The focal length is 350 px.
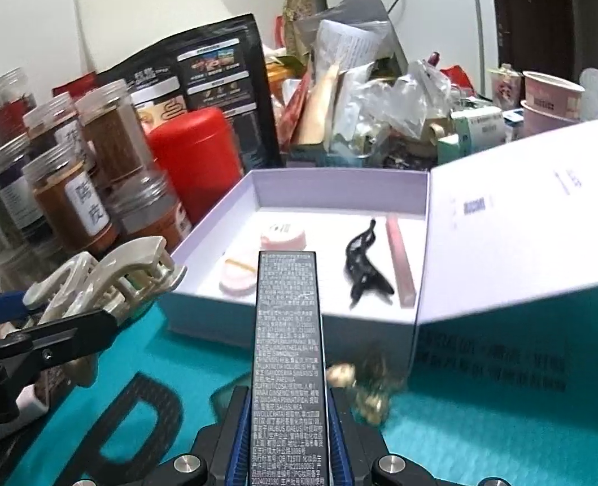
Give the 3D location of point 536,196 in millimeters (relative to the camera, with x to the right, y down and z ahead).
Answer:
(176, -42, 215)

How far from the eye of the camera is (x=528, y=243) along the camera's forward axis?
0.187 meters

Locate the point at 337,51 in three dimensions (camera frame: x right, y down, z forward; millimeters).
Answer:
(72, -356, 568)

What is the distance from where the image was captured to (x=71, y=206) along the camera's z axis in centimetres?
27.7

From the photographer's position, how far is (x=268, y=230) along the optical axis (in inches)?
14.82

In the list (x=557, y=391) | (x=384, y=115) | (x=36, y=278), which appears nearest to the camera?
(x=557, y=391)

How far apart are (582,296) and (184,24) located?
2.381ft

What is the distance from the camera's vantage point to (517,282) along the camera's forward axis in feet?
0.559

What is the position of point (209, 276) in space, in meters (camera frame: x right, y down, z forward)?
(-0.096, 0.034, 0.364)

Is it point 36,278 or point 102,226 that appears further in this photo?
point 36,278

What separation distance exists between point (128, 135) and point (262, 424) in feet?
1.069

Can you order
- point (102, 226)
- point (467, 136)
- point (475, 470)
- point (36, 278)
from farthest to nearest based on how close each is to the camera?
point (467, 136) > point (36, 278) > point (102, 226) > point (475, 470)

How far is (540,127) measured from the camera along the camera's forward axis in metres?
0.351

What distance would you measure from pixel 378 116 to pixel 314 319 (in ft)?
1.371

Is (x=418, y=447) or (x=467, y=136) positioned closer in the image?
(x=418, y=447)

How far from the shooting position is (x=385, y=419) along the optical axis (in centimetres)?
20.0

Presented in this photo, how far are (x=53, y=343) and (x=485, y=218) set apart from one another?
27.4 cm

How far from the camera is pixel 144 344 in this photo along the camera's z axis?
30.3 cm

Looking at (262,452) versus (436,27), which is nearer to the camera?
(262,452)

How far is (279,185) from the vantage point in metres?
0.439

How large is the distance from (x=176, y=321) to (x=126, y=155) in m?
0.182

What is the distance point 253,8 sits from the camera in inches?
29.39

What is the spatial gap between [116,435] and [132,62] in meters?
0.468
